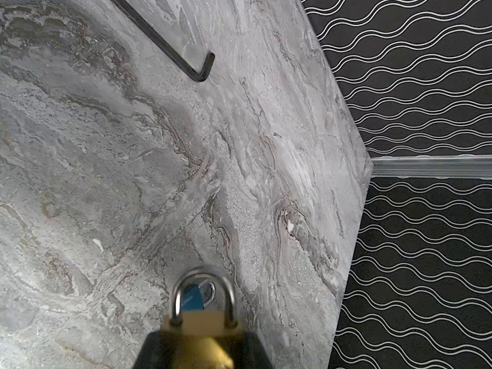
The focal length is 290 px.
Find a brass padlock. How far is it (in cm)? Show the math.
Position in the image: (201, 335)
Endpoints: (162, 337), (242, 337)
Size in the image = 242 − 162 = 80 px
Actual size ≈ 2.4 cm
Depth = focal length × actual size / size in the image = 290 × 2.4 / 80 = 8.7 cm
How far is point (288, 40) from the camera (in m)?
0.466
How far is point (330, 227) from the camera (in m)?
0.597
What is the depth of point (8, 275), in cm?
21.6
